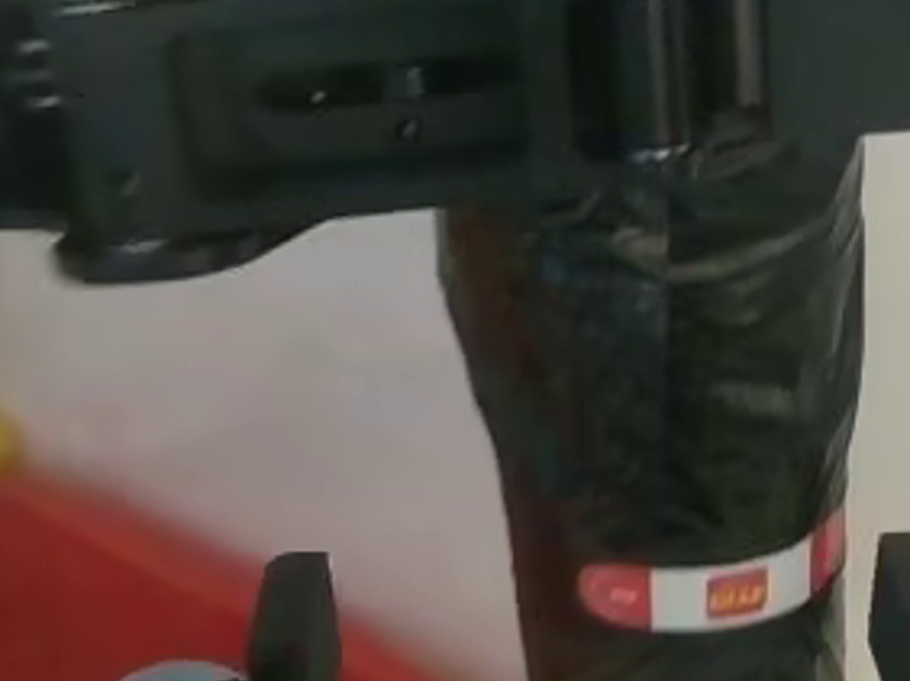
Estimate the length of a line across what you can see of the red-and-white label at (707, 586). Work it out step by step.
Real size ~ 3.3 cm
Edges: (590, 612), (842, 557)
Size in pixels = sqrt((842 - 590)**2 + (612 - 557)**2) = 258 px
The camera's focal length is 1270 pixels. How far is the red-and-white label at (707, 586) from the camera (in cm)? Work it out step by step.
Distance = focal length * real size / size in pixels = 1270 * 3.3 / 258 = 16.2 cm
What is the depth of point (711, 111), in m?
0.107
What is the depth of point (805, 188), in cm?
12.4
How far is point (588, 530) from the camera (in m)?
0.149
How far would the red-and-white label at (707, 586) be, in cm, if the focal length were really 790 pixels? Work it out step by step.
Distance = focal length * real size / size in pixels = 790 * 3.3 / 258 = 10.1 cm
